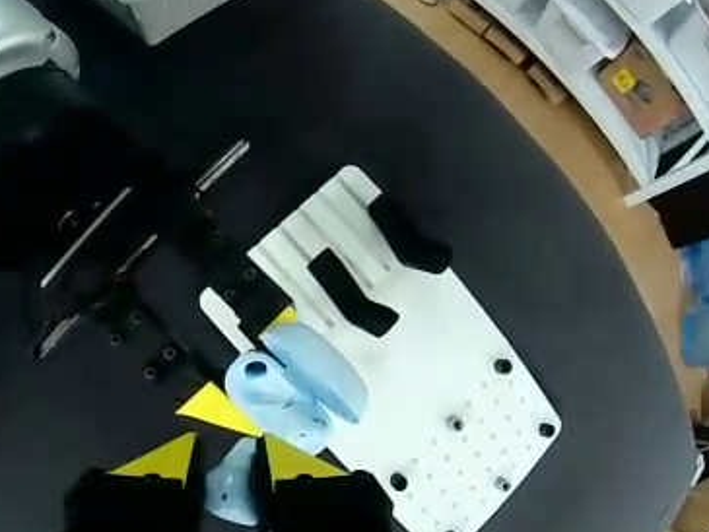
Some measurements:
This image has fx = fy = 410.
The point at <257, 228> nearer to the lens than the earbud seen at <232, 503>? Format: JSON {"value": false}
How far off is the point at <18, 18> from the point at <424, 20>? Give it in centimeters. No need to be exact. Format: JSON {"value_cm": 157}
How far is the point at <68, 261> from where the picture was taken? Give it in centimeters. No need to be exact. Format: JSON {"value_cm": 13}
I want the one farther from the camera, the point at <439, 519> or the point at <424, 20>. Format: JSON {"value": "point at <424, 20>"}
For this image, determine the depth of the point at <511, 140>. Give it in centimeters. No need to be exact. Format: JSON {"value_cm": 37}
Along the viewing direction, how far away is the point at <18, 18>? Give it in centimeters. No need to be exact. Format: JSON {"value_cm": 12}
